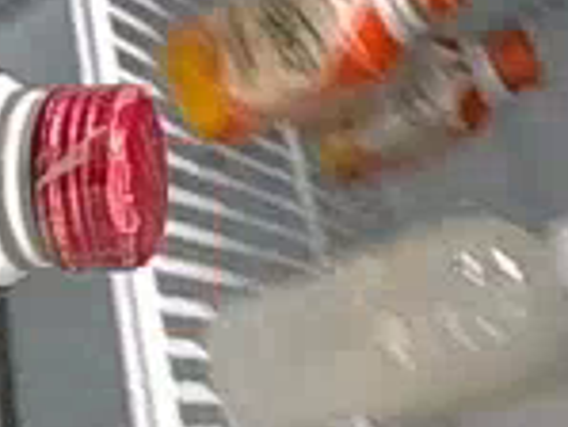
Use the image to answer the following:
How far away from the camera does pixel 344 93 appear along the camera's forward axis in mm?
357

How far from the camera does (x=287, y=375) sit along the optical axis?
12.31 inches

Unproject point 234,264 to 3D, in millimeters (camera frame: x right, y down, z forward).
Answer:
(-26, 25, 410)

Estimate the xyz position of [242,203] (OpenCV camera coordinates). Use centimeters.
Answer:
(-2.3, -0.5, 43.4)

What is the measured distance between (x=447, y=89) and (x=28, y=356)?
0.561 m

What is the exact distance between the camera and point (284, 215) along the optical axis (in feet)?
1.515

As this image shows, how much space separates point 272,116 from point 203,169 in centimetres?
4.4

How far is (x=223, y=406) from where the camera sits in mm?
325

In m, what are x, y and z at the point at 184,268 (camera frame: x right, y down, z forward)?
(-0.041, 0.022, 0.337)

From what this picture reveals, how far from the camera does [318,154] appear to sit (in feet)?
1.608

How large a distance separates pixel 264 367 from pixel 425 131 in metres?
0.203

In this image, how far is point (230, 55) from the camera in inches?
13.77

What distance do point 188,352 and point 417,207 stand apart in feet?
1.103

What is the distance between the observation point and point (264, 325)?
0.319 meters

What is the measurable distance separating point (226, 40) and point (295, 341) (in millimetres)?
131

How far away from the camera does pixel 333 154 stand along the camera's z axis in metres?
0.485

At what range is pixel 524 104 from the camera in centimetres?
59.8
